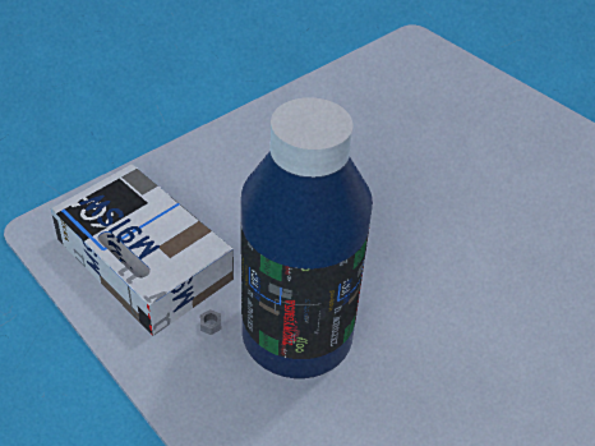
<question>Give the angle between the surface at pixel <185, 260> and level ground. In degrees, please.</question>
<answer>0°</answer>
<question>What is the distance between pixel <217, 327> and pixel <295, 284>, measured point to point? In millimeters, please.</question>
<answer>74 millimetres</answer>
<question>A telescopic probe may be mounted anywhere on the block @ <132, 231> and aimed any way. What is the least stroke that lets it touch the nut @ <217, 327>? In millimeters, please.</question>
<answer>8 millimetres</answer>
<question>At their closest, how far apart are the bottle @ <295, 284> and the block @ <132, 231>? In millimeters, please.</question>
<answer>17 millimetres</answer>
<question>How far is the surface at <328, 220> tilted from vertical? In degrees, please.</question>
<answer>28°</answer>
